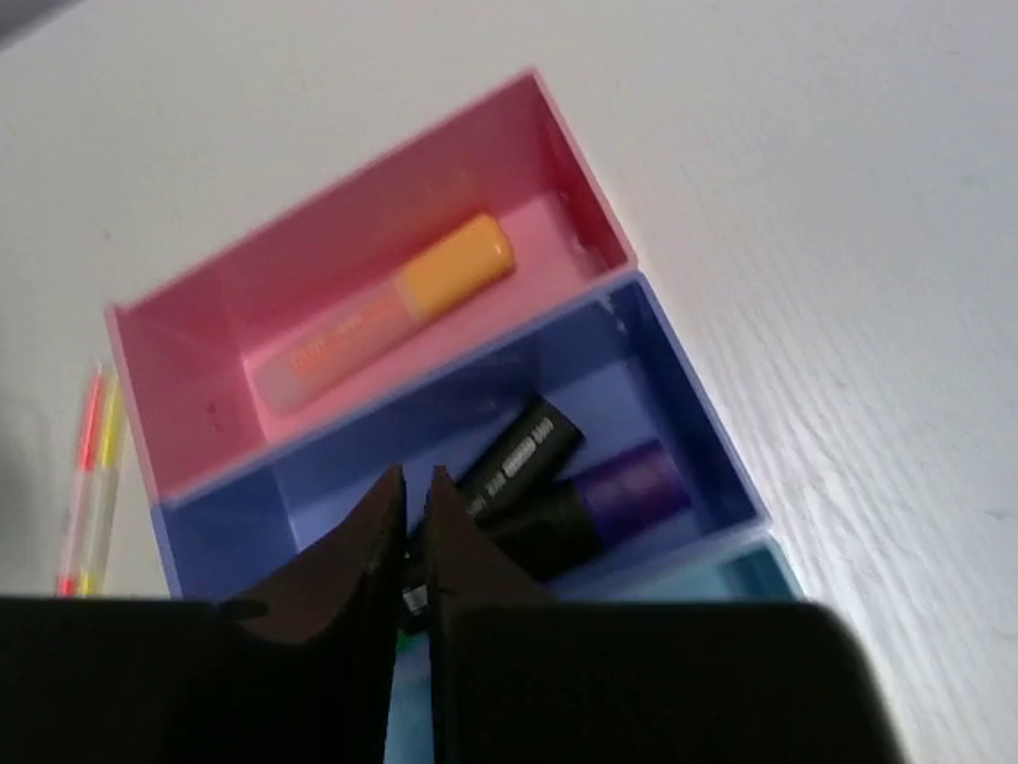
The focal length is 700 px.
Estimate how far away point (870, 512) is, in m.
0.221
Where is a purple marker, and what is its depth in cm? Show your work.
Location: (607, 505)
Endpoints: (569, 480), (606, 550)
Size in the image = sqrt((606 - 569)^2 + (550 - 480)^2) = 79 px
Physical size ≈ 2.5 cm
Distance = focal length * physical size / size in the image = 700 * 2.5 / 79 = 22.2 cm
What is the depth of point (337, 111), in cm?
31.8
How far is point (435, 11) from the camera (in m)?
0.310
